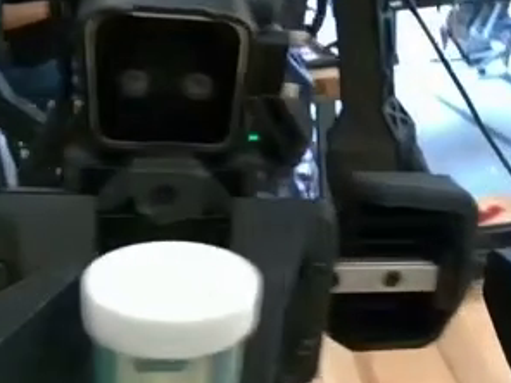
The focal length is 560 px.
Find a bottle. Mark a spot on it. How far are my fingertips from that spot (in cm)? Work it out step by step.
Where the fingertips would meet: at (308, 279), depth: about 10.9 cm
Bottle: at (171, 292), depth: about 8.0 cm
Forward = object depth - fingertip depth = 8.0 - 10.9 = -2.9 cm
Right of the fingertips: about -2.2 cm
Down from the fingertips: about -0.3 cm
Distance = sqrt(forward^2 + right^2 + down^2) = sqrt((-2.9)^2 + (-2.2)^2 + (-0.3)^2) = 3.7 cm
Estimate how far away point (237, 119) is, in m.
0.170
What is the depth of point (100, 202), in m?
0.154
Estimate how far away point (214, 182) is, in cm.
16.3
